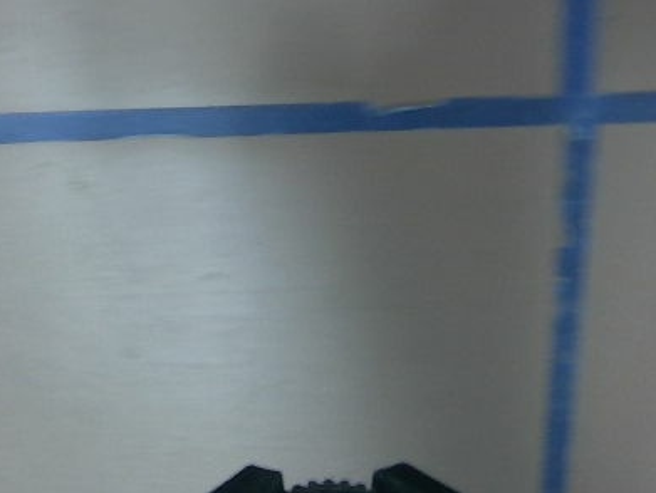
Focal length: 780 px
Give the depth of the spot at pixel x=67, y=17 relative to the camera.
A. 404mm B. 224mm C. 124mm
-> B
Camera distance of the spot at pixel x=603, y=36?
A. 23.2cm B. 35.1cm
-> A
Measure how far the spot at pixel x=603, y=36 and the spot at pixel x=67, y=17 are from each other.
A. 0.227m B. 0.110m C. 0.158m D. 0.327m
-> C
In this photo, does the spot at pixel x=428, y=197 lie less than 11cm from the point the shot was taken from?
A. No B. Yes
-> A
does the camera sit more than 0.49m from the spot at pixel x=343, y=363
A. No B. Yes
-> A
